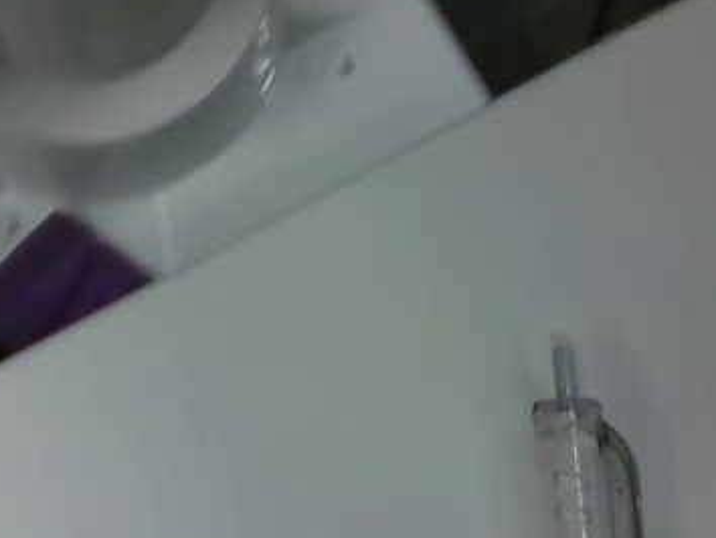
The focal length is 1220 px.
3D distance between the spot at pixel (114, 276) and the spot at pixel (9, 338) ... 2.8 in
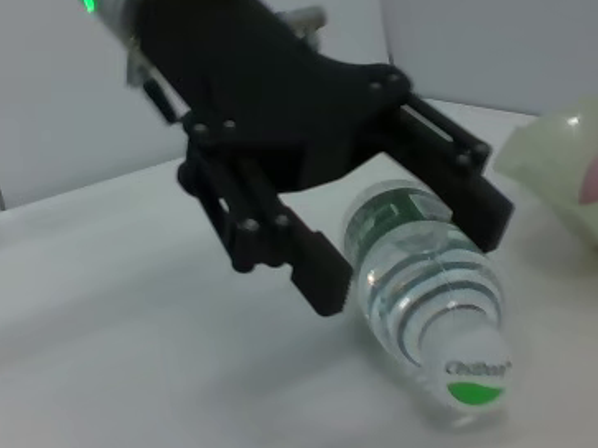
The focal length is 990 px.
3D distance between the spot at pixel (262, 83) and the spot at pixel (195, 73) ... 1.0 in
